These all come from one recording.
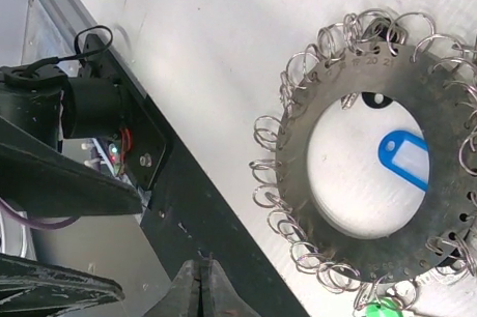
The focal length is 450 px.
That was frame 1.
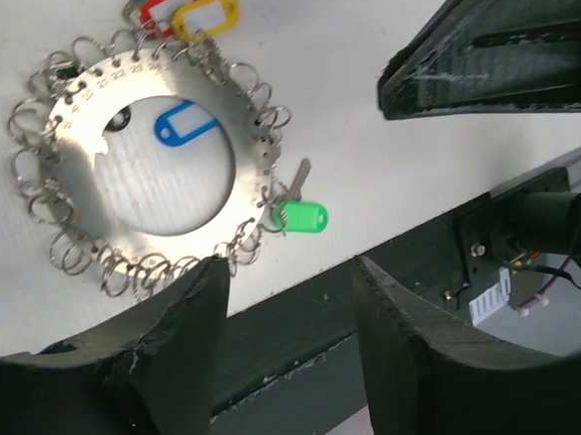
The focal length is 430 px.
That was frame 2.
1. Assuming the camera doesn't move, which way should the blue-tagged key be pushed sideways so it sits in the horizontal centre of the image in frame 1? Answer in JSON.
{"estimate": "left"}
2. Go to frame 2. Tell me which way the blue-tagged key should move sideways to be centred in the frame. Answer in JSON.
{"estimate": "right"}
